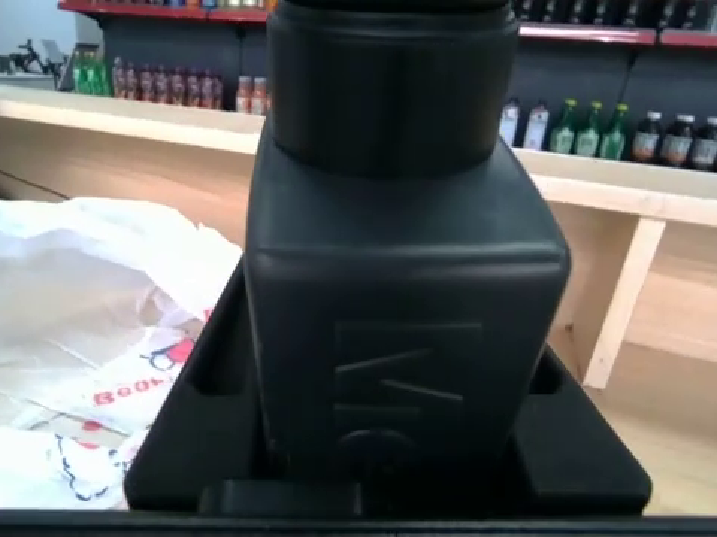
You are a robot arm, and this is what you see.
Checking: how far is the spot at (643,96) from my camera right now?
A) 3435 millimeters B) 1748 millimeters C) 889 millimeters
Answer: B
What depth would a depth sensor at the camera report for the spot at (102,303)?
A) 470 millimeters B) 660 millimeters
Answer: A
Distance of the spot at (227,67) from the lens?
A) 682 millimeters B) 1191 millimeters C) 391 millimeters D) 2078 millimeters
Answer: D
